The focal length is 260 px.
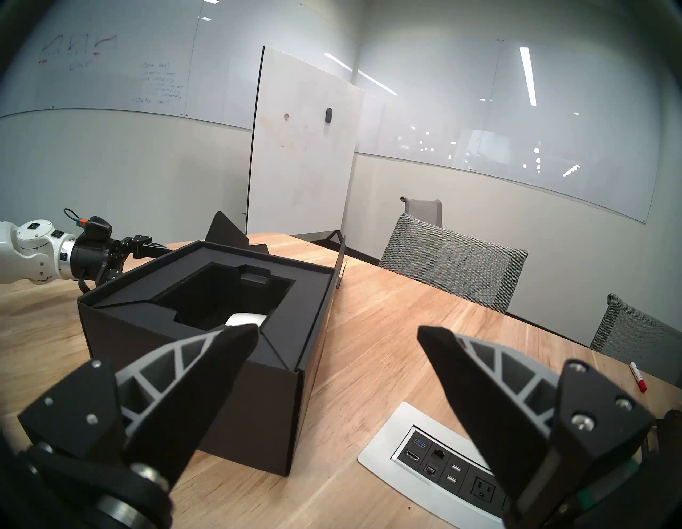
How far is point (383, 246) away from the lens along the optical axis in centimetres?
286.3

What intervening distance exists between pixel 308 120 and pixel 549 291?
2470 millimetres

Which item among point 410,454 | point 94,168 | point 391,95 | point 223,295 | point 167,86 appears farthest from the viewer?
point 391,95

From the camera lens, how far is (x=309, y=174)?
2360 millimetres

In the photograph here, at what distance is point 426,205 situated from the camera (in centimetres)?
172.4

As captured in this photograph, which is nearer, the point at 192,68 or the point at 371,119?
the point at 192,68

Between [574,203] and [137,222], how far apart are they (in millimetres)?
3230

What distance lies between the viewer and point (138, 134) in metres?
1.474

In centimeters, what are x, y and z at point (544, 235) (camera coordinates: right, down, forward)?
(167.3, -17.6, 189.0)

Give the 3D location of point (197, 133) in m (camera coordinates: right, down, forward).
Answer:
(-1.021, -0.902, 1.771)

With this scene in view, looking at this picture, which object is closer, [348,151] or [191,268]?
[191,268]

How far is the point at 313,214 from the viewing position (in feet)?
8.470

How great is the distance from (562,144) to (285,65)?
221.4cm

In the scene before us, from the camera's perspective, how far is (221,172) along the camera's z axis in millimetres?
2011

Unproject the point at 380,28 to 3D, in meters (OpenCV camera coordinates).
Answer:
(0.465, -2.461, 2.448)

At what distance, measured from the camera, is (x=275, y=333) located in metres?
0.224

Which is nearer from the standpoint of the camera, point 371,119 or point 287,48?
point 287,48

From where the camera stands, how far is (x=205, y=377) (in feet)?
0.251

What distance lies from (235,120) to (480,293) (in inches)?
82.25

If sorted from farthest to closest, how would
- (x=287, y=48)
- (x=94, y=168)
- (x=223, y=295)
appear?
1. (x=287, y=48)
2. (x=94, y=168)
3. (x=223, y=295)

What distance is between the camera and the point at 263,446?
214mm

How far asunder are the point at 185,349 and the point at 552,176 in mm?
2527

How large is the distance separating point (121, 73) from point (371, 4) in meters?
2.705
